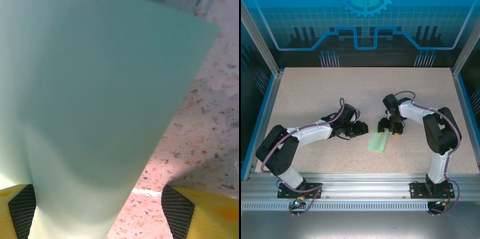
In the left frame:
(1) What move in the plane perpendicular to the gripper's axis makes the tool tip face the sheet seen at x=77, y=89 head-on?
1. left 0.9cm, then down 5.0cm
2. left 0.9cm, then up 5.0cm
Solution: 2
